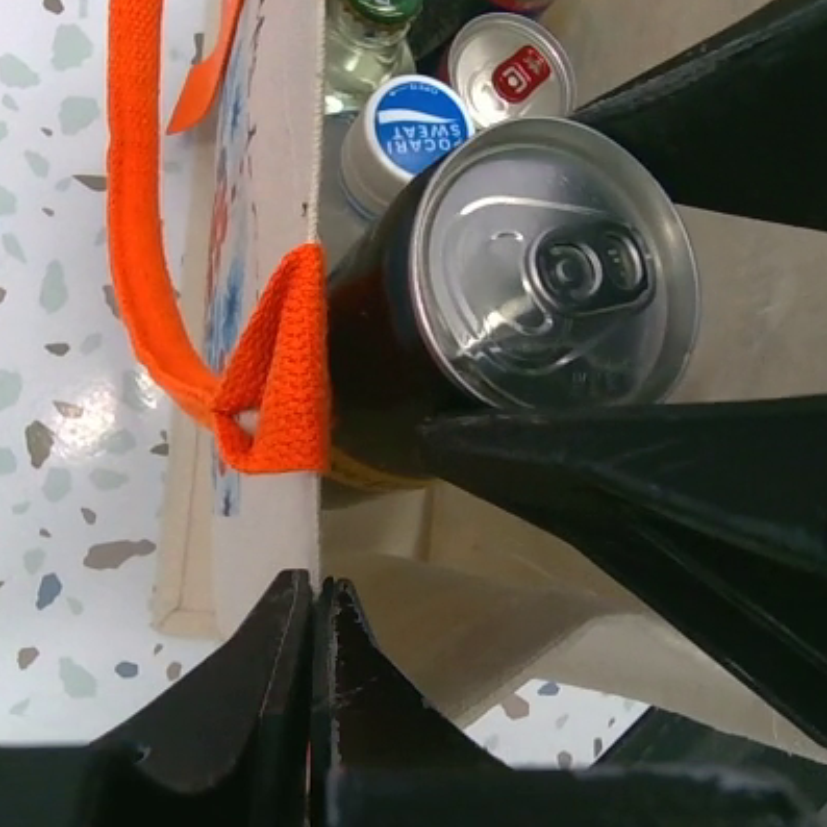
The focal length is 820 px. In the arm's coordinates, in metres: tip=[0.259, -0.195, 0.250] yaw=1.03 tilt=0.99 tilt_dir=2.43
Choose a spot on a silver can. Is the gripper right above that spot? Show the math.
Silver can: at (507, 63)
Going straight down, the gripper lands at: (207, 569)
Gap right in the image ≈ 0.092 m
Gap up in the image ≈ 0.185 m
Image right, in the arm's axes = (cos(yaw), sin(yaw)) = (cos(1.03), sin(1.03)) = (0.515, 0.857)
Image up, in the arm's axes = (-sin(yaw), cos(yaw)) = (-0.857, 0.515)
Move = gap right · image right + gap up · image up = 0.092 · (0.515, 0.857) + 0.185 · (-0.857, 0.515) = (-0.111, 0.174) m
Target = tip + move = (0.259, -0.195) + (-0.111, 0.174) = (0.148, -0.021) m
Distance to move = √((-0.111)² + 0.174²) = 0.206 m
Lined up (within 0.02 m)? 0.206 ≥ 0.02, so no
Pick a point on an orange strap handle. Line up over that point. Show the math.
Orange strap handle: at (276, 376)
Going straight down, the gripper lands at: (207, 569)
Gap right in the image ≈ -0.010 m, ignoring height (the point only appears right of the landing spot because of the viewpoint)
Gap up in the image ≈ 0.036 m
Image right, in the arm's axes = (cos(yaw), sin(yaw)) = (cos(1.03), sin(1.03)) = (0.515, 0.857)
Image up, in the arm's axes = (-sin(yaw), cos(yaw)) = (-0.857, 0.515)
Move = gap right · image right + gap up · image up = -0.010 · (0.515, 0.857) + 0.036 · (-0.857, 0.515) = (-0.036, 0.010) m
Target = tip + move = (0.259, -0.195) + (-0.036, 0.010) = (0.223, -0.185) m
Distance to move = √((-0.036)² + 0.010²) = 0.037 m
Lined up before the move (within 0.02 m)? 0.037 ≥ 0.02, so no
